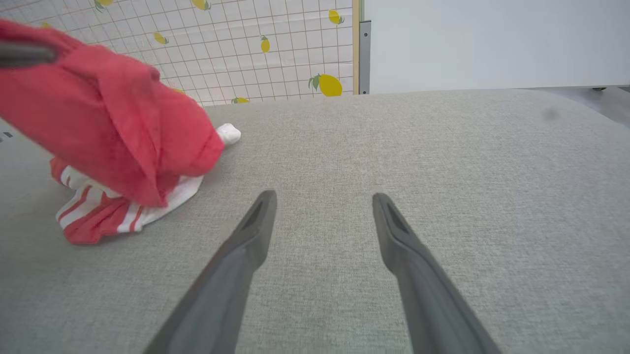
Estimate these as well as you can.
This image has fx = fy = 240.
(1) Which is at a greater distance from the camera, the surface at <352, 164> or the surface at <575, 64>?
Solution: The surface at <575, 64>
(2) How much distance separates the camera from the surface at <365, 321> (centimeters)?
Solution: 13.7 cm
(3) How far from the surface at <340, 155> is the surface at <479, 118> (centimeters)?
Solution: 18.6 cm
(4) How far is the surface at <106, 24> from me, looking through this camera (centimeters)?
Solution: 78.8 cm
(5) depth from camera for the surface at <87, 64>
Give it in centimeters.
Solution: 15.2 cm
